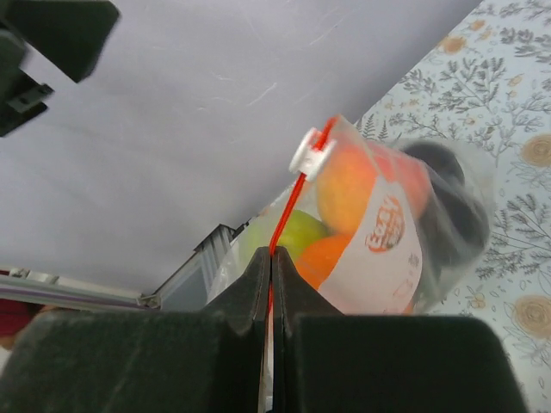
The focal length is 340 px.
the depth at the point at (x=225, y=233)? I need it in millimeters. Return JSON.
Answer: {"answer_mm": 717}
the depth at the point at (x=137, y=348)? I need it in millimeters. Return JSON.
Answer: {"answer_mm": 32}
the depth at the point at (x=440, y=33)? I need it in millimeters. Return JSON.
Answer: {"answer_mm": 537}
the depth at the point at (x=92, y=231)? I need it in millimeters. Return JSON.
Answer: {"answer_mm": 632}
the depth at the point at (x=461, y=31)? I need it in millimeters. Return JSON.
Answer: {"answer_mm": 503}
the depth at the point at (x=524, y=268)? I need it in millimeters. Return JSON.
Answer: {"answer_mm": 347}
